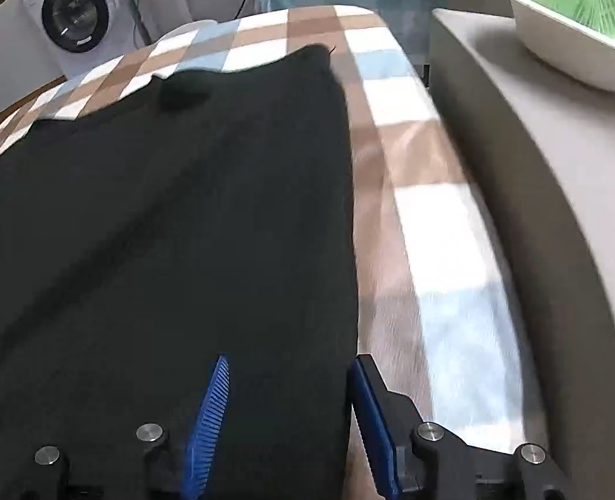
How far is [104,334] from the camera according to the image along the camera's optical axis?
16.7 cm

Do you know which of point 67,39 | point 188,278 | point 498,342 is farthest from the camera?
point 67,39

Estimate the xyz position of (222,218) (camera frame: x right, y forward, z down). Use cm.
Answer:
(-4.9, 20.1, -1.9)

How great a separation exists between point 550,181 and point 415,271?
8.3 centimetres

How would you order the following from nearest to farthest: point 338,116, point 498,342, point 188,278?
point 498,342, point 188,278, point 338,116

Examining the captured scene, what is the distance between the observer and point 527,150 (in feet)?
0.498

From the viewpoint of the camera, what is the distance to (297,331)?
0.518 ft

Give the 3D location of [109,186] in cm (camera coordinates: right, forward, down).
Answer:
(-14.7, 23.2, -5.1)

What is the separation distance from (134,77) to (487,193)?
0.448m

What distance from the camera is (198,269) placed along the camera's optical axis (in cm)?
18.4

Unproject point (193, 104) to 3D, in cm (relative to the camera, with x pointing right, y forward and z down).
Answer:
(-9.7, 27.9, -12.9)

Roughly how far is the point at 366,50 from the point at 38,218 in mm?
356

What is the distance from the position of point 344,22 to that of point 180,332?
430 millimetres

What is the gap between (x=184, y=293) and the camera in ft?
0.581

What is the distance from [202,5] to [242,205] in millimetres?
1876

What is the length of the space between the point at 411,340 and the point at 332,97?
0.191 meters

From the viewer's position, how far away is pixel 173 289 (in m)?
0.179

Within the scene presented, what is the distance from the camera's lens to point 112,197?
222 millimetres

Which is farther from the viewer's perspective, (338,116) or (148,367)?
(338,116)

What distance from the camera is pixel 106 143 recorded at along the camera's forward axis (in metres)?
0.272

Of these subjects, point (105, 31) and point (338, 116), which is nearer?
point (338, 116)

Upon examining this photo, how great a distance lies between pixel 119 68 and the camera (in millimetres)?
445

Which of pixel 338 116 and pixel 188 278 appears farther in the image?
pixel 338 116
